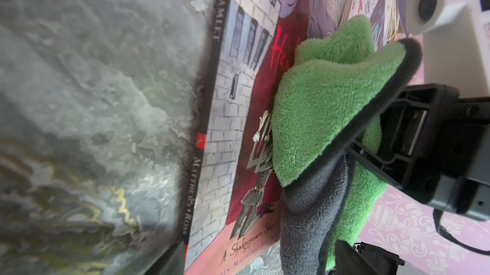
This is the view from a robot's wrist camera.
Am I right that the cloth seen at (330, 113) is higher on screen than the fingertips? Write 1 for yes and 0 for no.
1.
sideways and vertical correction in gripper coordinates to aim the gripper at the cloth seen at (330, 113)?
Move 4 centimeters right and 5 centimeters up.
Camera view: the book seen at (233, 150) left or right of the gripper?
That's left.
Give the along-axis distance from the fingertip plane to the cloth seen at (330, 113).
Still 4 centimeters.
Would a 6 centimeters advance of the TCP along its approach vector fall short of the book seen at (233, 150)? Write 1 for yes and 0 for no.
0
